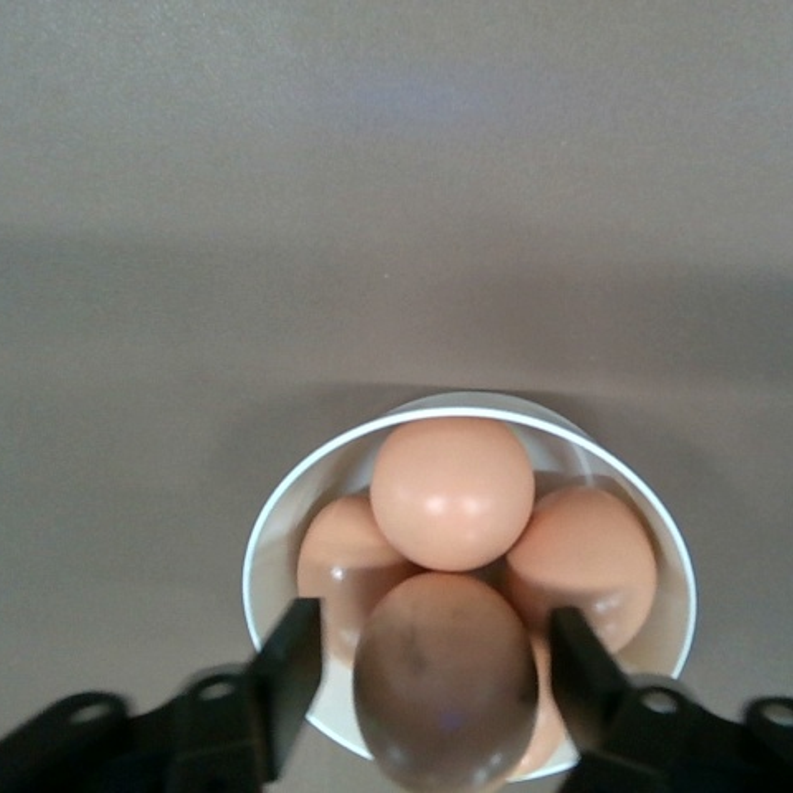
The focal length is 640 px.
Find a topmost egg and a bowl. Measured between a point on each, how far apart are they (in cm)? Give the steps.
Topmost egg: pixel (441, 689), depth ~ 13.0 cm
Bowl: pixel (275, 532), depth ~ 17.2 cm
Difference across the image ~ 5.3 cm
Depth difference = 17.2 - 13.0 = 4.2 cm
Distance = sqrt(difference across the image**2 + depth difference**2) = sqrt(5.3**2 + 4.2**2) = 6.8 cm
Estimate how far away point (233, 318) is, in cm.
18.8
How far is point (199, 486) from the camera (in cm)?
20.9
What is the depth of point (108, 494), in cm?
21.2
